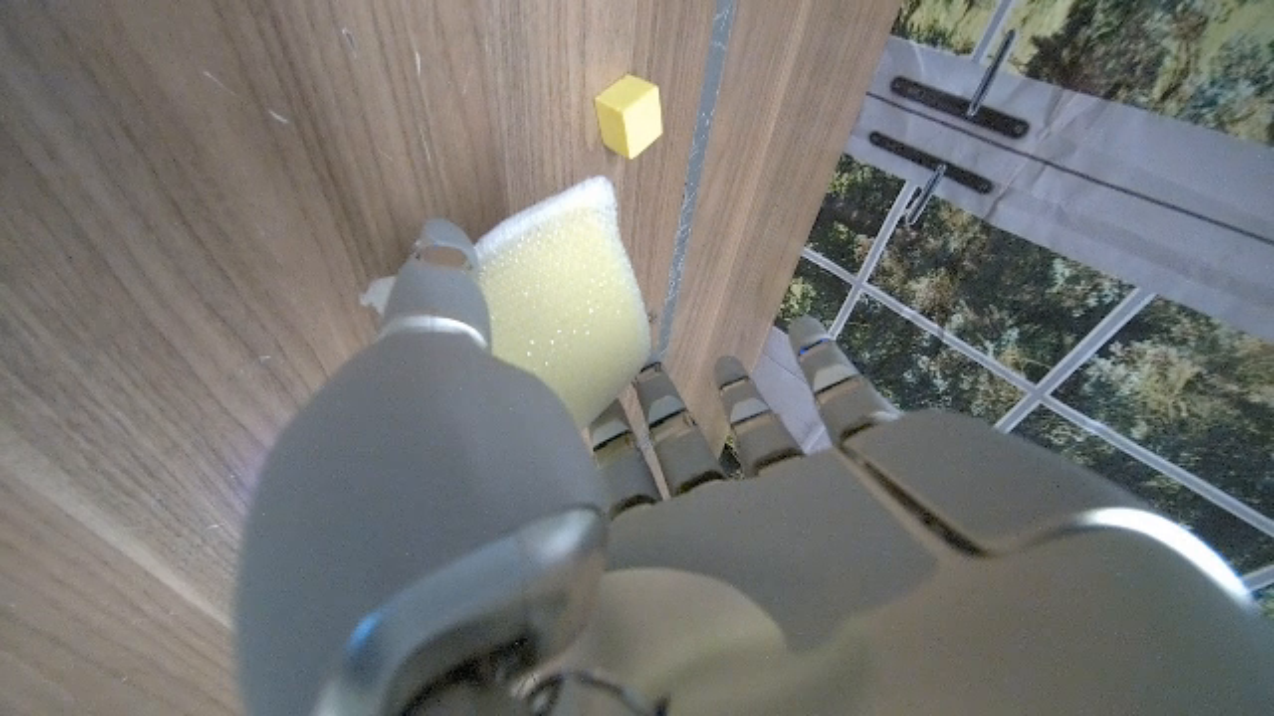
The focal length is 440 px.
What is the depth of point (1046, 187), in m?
0.38
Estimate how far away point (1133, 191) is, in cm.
34.0
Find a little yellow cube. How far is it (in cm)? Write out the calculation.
Pixel: (632, 112)
Endpoints: (597, 123), (661, 110)
Size in pixels = sqrt((661 - 597)^2 + (123 - 110)^2) = 65 px
Actual size: about 3.5 cm
Depth = focal length * actual size / size in pixels = 440 * 3.5 / 65 = 23.7 cm
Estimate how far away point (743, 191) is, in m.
0.39
